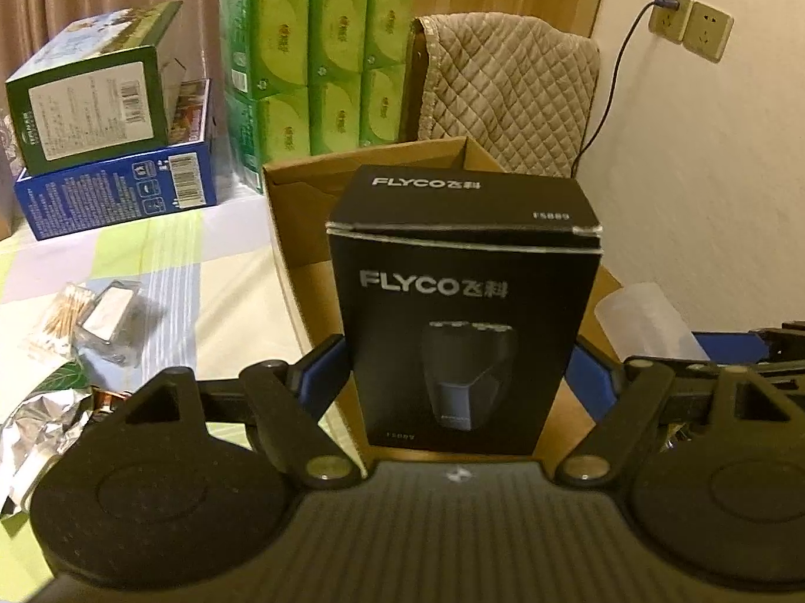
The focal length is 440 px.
is the black product box at (465,275) thinner than 30 mm across no
Compute the depth of the green carton at (263,13) in camera coordinates. No need to be exact. Its depth is about 397 mm.
What's the as-the-crow-flies distance from the blue box at (164,180) to the black product box at (465,275)? No need to be exact. Straight line: 491 mm.
